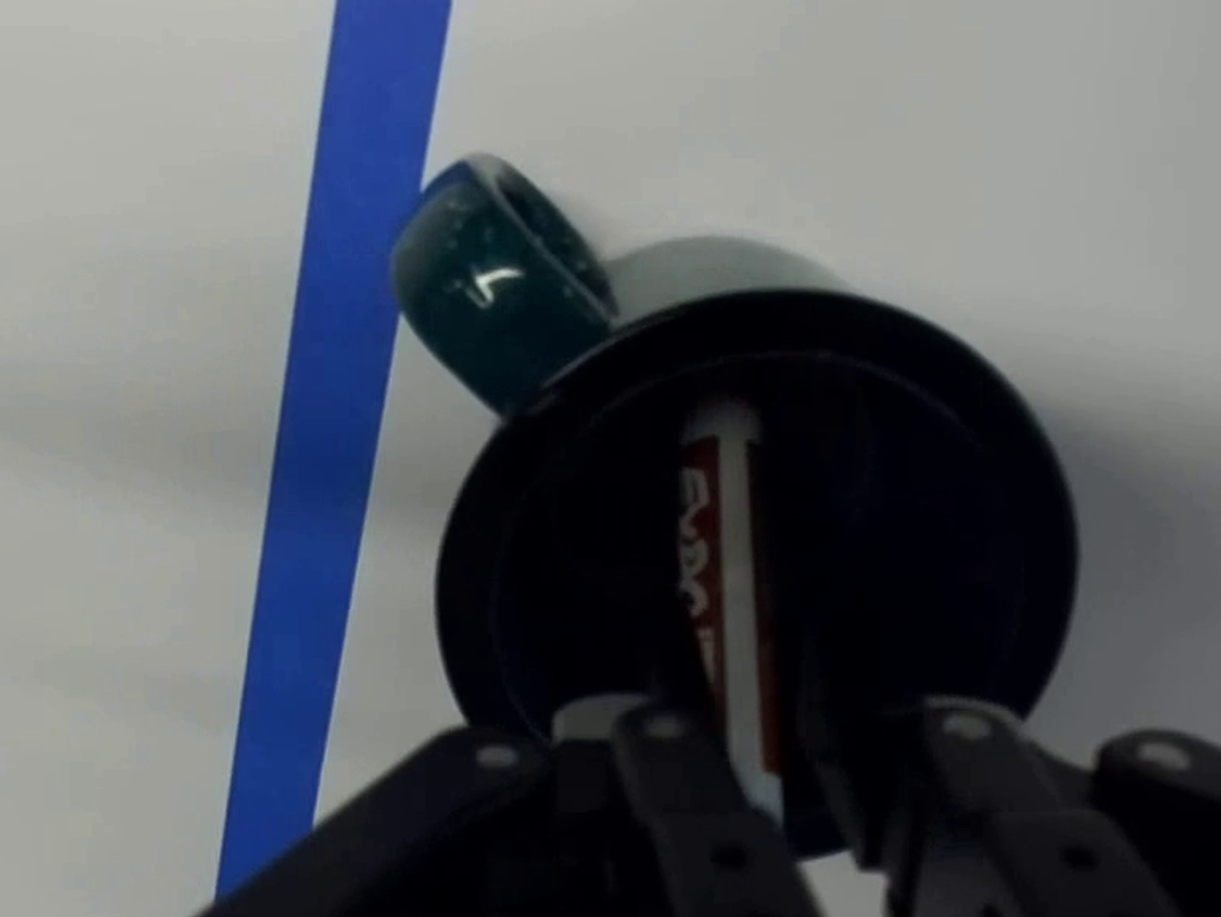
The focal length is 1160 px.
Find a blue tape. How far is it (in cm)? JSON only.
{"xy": [389, 27], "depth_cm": 24.0}
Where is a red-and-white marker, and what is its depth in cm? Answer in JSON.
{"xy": [720, 437], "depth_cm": 21.4}
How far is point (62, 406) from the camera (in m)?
0.273
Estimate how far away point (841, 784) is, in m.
0.150
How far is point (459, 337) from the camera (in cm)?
18.9
